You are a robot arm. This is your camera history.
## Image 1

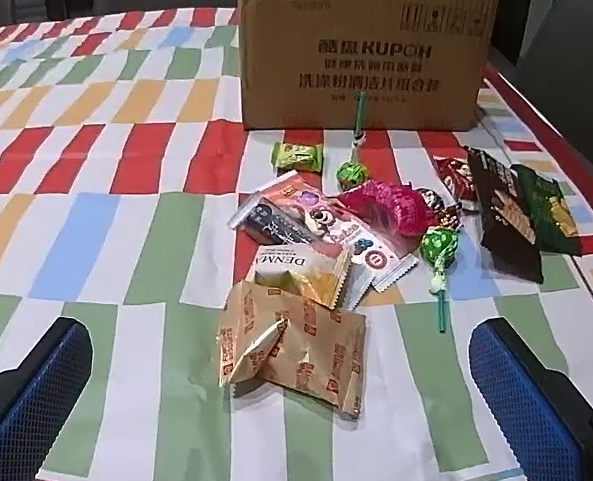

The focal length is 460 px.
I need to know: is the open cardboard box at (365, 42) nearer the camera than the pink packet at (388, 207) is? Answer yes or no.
no
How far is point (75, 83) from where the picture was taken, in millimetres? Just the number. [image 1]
506
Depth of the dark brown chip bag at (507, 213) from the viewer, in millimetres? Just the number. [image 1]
307
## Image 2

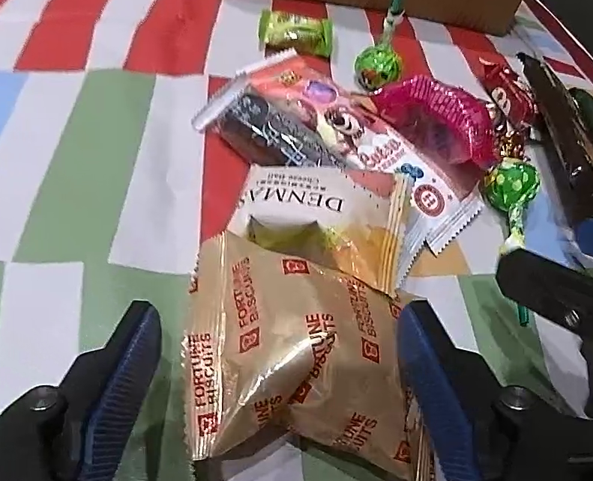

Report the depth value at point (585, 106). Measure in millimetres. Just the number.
247
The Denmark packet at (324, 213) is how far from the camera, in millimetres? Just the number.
137
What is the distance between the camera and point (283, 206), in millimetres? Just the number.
139
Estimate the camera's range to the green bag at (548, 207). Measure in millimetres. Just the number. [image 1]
326
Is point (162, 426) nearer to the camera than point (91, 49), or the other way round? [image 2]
point (162, 426)
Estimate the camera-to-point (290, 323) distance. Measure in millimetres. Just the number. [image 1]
220
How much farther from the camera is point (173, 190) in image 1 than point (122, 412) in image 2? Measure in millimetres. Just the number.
264
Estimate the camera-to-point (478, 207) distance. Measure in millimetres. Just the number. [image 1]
315
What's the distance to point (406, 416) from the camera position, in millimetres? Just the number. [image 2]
113
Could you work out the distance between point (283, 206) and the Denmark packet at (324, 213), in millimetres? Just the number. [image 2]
12
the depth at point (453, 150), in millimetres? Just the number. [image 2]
186
